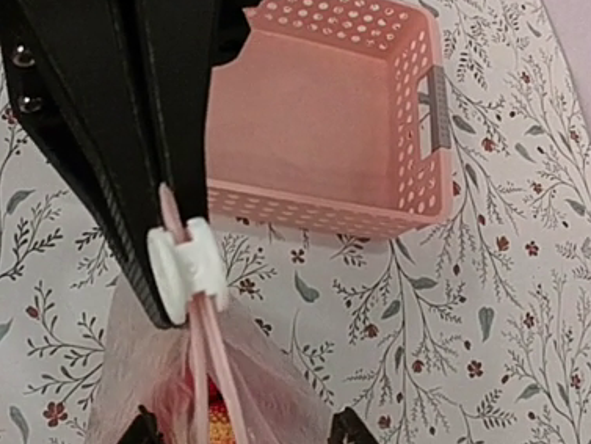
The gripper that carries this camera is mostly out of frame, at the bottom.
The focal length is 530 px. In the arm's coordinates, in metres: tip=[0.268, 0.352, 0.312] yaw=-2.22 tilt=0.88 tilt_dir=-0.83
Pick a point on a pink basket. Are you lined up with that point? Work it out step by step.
Pink basket: at (331, 131)
Where the gripper would land if lowered vertically: (157, 396)
Error right in the image ~ 0.150 m
Error up in the image ~ 0.226 m
Image right, in the arm's axes = (cos(yaw), sin(yaw)) = (cos(-2.22), sin(-2.22)) = (-0.605, -0.797)
Image up, in the arm's axes = (-sin(yaw), cos(yaw)) = (0.797, -0.605)
Move = error right * image right + error up * image up = 0.150 * (-0.605, -0.797) + 0.226 * (0.797, -0.605) = (0.089, -0.256) m
New position = tip + move = (0.268, 0.352) + (0.089, -0.256) = (0.357, 0.096) m
Distance to move = sqrt(0.089**2 + (-0.256)**2) = 0.271 m
Lined up (within 0.02 m)? 0.271 >= 0.02, so no
